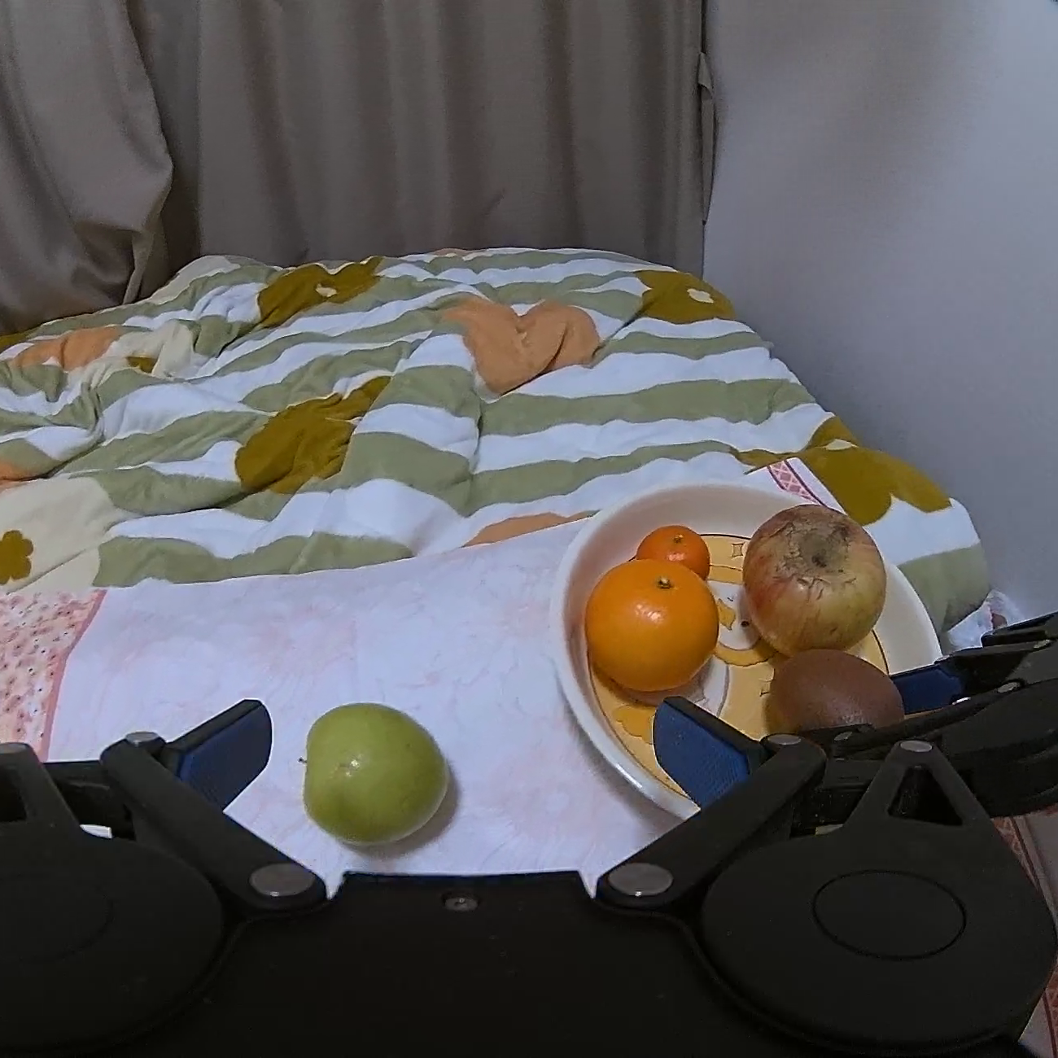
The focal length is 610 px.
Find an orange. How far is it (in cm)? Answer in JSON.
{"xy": [652, 615], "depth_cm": 23.7}
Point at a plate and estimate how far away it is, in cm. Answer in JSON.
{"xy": [733, 684], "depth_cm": 26.4}
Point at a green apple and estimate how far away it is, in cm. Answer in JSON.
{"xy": [376, 773], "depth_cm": 20.4}
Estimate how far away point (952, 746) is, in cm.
11.3
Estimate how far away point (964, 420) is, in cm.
60.1
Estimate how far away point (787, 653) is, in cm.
25.3
